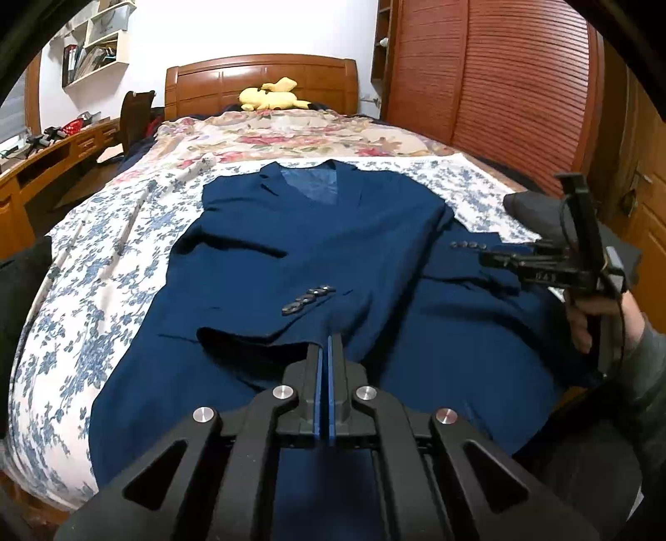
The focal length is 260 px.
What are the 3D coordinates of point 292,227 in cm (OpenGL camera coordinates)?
(-4.5, 7.0, -33.3)

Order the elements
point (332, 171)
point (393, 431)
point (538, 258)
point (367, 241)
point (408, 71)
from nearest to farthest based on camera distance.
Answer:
point (393, 431), point (538, 258), point (367, 241), point (332, 171), point (408, 71)

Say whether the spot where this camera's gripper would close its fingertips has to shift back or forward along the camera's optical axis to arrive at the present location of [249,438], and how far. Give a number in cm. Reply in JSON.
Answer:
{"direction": "back", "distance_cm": 7.4}

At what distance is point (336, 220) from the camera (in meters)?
0.36

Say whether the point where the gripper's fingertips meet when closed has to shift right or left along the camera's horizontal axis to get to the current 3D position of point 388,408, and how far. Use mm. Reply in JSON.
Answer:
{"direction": "right", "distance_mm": 19}

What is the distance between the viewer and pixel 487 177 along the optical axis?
2.133ft

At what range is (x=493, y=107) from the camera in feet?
2.41

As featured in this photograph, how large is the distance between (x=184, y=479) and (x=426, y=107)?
5.271 feet

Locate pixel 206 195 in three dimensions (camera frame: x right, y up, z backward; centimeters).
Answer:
(-21.2, 15.0, -40.0)

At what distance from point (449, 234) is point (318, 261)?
21.4cm

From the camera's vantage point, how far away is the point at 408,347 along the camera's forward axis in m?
0.20

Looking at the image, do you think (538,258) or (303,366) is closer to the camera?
(303,366)

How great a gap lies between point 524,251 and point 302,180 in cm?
42.5

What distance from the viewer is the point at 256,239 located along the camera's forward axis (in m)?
0.30

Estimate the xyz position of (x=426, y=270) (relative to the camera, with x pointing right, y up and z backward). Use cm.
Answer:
(10.9, 1.2, -26.9)

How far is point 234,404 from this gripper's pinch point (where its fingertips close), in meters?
0.08

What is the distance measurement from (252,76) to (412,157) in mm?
1426

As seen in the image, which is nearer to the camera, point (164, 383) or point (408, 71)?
point (164, 383)

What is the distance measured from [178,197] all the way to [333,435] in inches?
21.13

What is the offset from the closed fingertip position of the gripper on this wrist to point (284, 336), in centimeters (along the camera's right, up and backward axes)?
(-2.6, 0.1, -2.3)

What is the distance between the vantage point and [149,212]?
15.34 inches

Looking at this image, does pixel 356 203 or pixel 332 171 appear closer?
pixel 356 203

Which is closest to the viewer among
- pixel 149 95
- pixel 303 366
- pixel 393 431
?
pixel 393 431

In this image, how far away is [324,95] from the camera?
1.55 meters

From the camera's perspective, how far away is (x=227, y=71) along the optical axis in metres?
1.25

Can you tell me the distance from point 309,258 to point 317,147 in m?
0.66

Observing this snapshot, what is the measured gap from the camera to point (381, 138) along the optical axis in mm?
959
